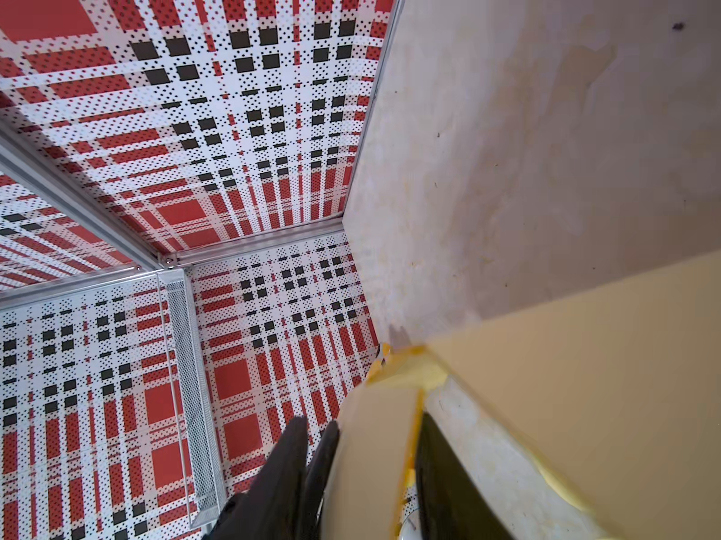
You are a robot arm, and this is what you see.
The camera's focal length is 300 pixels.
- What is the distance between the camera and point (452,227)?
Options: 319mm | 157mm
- 319mm
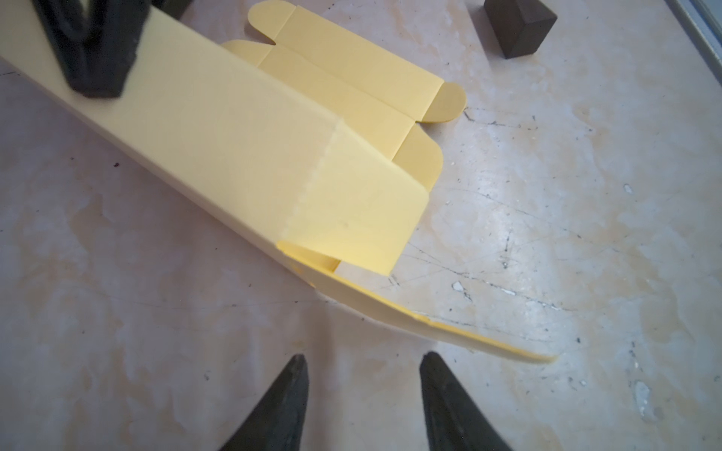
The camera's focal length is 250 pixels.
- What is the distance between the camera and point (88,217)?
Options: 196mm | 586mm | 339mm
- 196mm
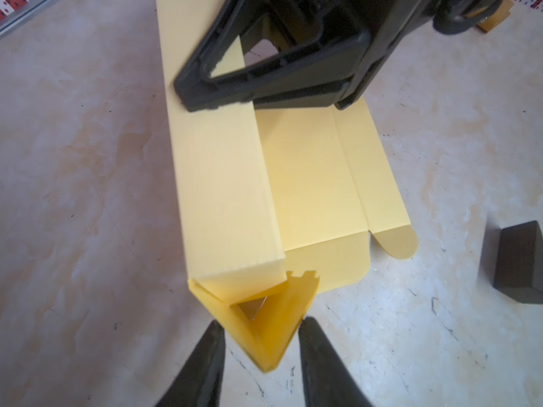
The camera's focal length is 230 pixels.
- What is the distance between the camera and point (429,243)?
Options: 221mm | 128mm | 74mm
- 221mm
